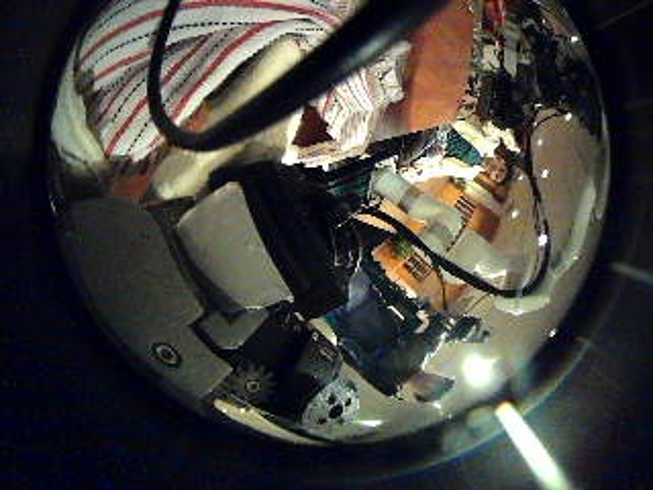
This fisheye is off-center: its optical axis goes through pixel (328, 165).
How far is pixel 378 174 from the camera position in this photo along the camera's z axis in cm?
52.0

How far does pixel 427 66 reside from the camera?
1.070 ft

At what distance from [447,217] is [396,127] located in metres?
0.291

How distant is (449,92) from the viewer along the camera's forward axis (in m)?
0.479

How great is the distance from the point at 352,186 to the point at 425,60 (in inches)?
16.82

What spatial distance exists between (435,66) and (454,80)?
22.5cm

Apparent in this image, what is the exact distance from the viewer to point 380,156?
20.89 inches

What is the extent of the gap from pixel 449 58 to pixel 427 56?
19.4cm

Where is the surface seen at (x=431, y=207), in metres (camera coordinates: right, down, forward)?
(0.299, 0.122, 0.390)

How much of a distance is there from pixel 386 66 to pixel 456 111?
660 mm

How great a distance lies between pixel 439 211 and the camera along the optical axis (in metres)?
0.372

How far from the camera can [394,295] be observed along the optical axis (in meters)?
0.556

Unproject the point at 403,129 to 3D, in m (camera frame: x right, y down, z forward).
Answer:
(0.205, -0.099, 0.396)

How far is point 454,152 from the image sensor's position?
99.3cm

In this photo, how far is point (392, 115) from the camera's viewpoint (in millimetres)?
341

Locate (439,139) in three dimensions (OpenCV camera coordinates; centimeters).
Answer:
(78.1, -18.0, 93.4)

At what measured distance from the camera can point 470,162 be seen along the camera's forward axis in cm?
90.5

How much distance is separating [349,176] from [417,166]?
74.8 cm
